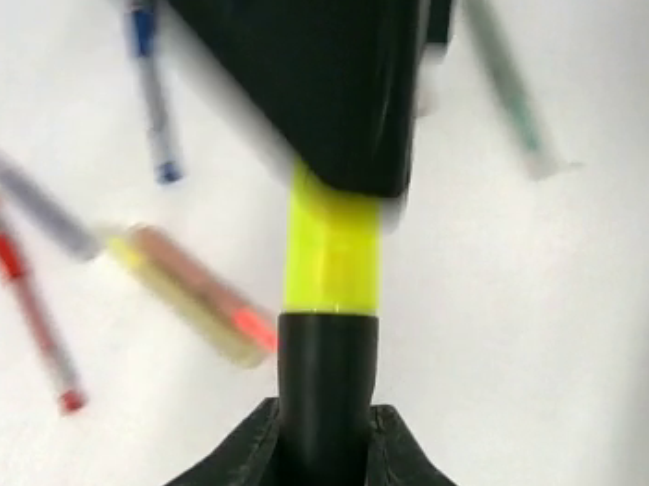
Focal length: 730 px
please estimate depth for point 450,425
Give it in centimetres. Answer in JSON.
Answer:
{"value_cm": 30.0}
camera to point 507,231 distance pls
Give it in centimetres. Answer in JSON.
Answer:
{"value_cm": 32.7}
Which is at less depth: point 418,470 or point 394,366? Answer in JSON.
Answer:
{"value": "point 418,470"}
